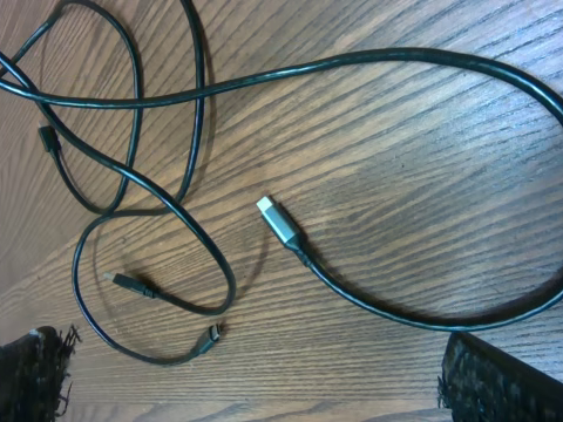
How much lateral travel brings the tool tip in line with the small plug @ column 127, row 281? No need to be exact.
4 inches to the left.
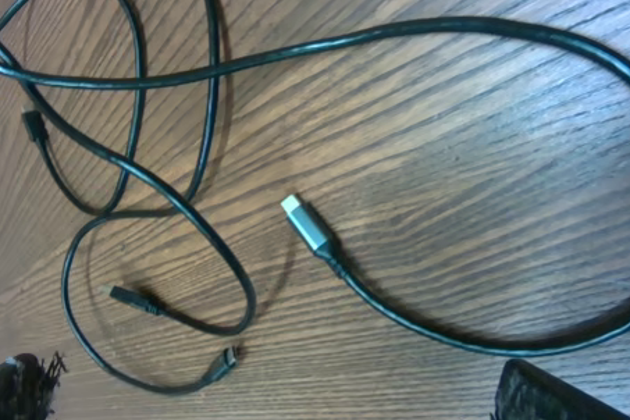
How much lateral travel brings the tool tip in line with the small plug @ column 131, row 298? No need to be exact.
4 inches to the left.
